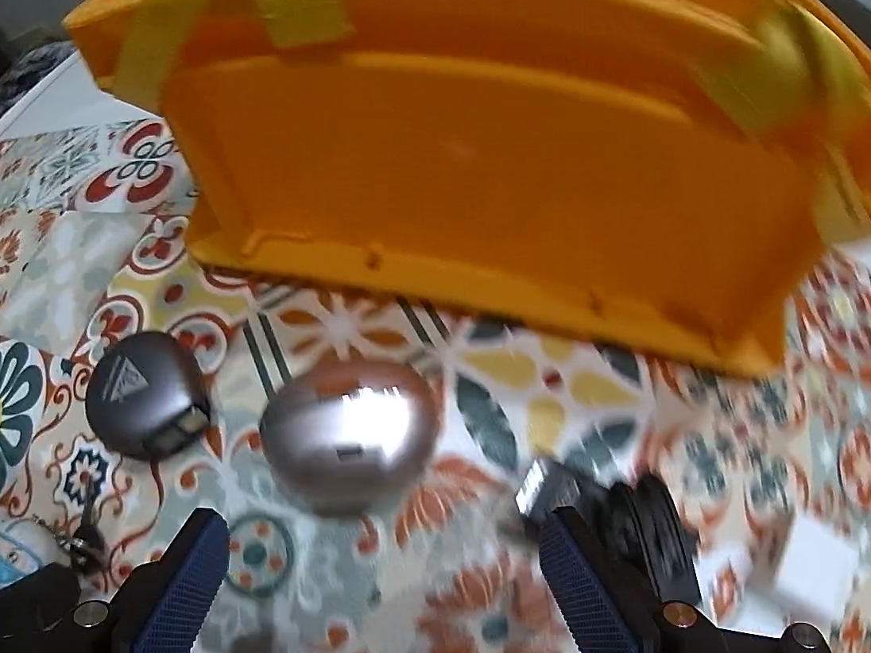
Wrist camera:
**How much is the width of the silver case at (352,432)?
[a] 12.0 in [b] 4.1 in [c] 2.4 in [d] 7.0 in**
c

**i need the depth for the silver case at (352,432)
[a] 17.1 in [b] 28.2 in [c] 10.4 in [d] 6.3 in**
d

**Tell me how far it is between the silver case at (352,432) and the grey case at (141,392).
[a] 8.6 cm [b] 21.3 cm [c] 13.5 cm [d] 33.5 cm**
a

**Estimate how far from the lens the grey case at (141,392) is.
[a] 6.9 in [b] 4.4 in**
a

